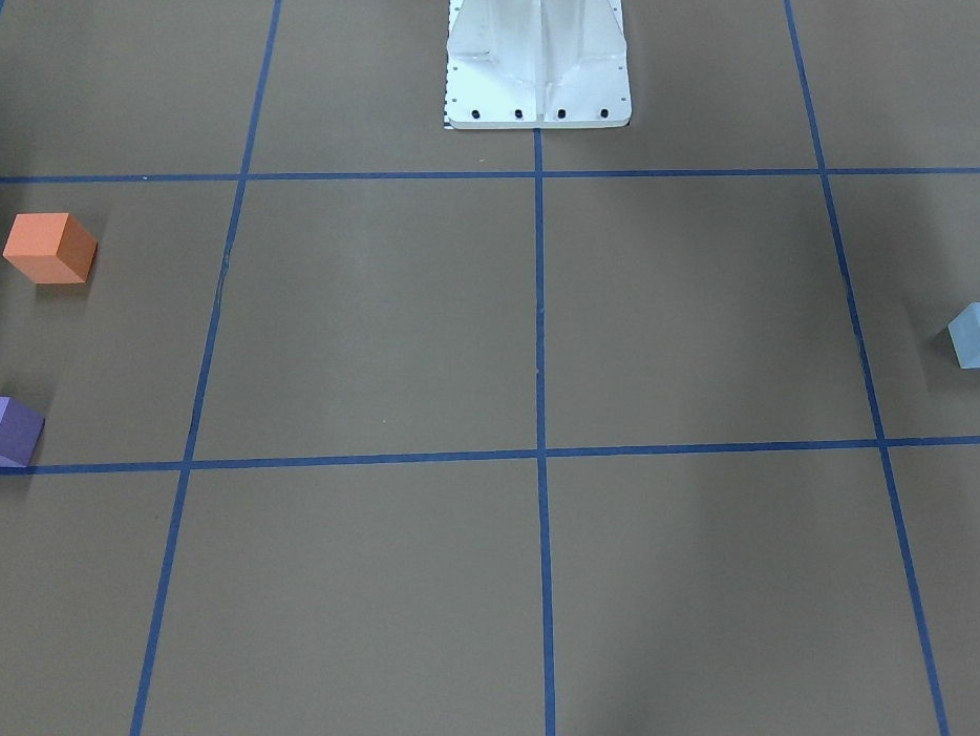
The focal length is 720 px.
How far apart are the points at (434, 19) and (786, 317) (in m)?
0.703
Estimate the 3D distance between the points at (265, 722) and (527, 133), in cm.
77.7
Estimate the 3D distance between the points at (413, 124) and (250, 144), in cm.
22.3
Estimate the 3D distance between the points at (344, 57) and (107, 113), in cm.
33.0
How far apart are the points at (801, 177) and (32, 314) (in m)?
1.001
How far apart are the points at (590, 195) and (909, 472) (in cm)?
53.5
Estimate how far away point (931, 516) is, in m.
0.825
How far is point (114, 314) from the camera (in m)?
0.878
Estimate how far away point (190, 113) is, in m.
1.010
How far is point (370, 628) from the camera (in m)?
0.751
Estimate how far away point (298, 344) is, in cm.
87.7
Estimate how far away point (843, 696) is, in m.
0.745
